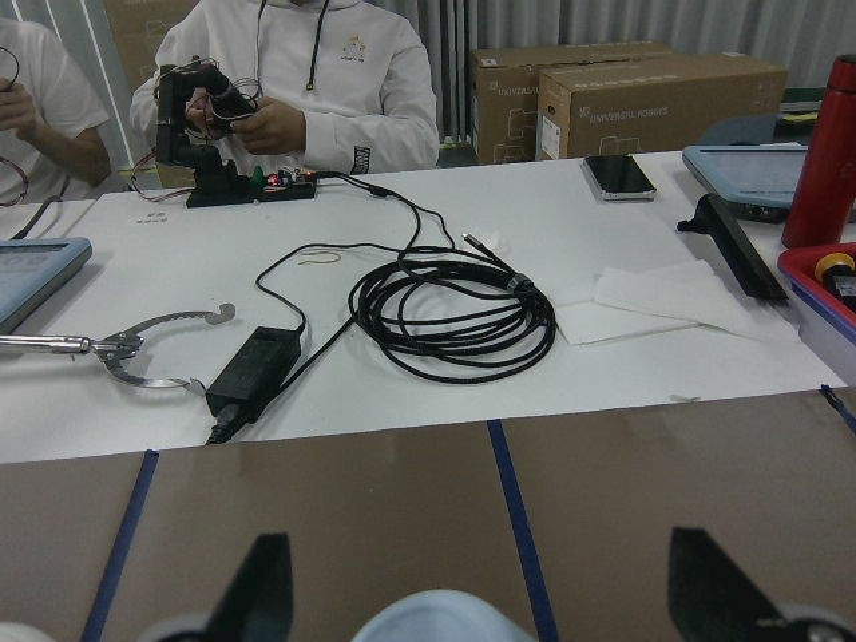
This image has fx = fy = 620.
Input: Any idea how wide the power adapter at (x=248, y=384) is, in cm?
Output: Something like 5.5 cm.
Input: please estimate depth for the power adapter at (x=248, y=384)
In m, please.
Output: Approximately 0.558 m.
